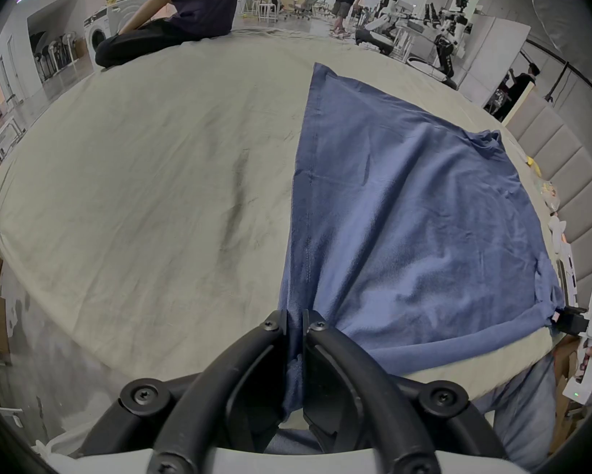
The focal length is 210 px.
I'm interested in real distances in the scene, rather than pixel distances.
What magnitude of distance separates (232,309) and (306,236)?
79 mm

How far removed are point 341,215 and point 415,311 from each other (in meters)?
0.107

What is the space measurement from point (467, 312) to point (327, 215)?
0.173 metres

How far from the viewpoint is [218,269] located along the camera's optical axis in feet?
0.476

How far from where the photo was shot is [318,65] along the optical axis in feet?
0.972

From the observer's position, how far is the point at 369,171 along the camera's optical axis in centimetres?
21.4

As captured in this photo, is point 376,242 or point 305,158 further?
point 305,158

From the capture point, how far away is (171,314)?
0.124 meters

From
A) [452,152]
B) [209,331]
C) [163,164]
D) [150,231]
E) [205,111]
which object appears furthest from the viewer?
[452,152]

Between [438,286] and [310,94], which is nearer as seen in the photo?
[438,286]

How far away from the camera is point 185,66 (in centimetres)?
29.6

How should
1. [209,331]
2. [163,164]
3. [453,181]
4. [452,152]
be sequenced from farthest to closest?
[452,152] > [453,181] > [163,164] > [209,331]

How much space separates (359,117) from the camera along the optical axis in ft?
0.883

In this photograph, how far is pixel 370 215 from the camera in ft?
0.579

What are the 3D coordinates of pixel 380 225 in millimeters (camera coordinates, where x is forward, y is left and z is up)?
(178, -77, 9)

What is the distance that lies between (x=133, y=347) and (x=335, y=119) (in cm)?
33.5

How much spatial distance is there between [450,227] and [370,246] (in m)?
0.128

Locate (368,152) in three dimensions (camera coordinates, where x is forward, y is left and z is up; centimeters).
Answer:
(23.1, -9.0, 10.4)

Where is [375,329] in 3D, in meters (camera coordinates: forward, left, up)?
(0.135, -0.058, -0.068)

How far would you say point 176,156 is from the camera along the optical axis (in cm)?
18.3

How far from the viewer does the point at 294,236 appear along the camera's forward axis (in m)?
0.161

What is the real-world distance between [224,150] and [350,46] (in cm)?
81.3
